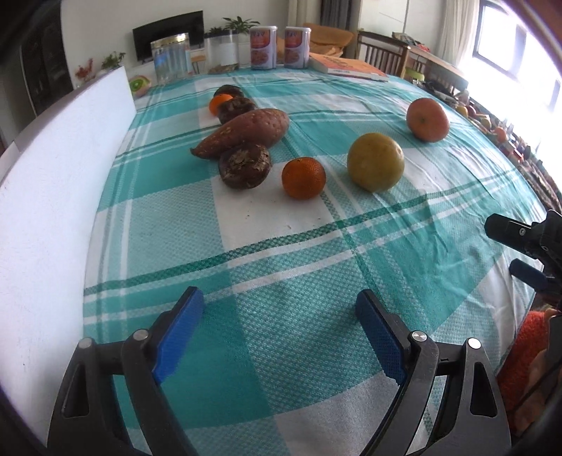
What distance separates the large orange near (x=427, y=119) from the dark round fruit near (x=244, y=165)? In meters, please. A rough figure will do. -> I get 0.26m.
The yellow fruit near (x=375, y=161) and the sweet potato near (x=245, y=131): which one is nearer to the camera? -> It's the yellow fruit.
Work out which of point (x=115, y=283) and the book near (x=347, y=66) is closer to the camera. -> Should be point (x=115, y=283).
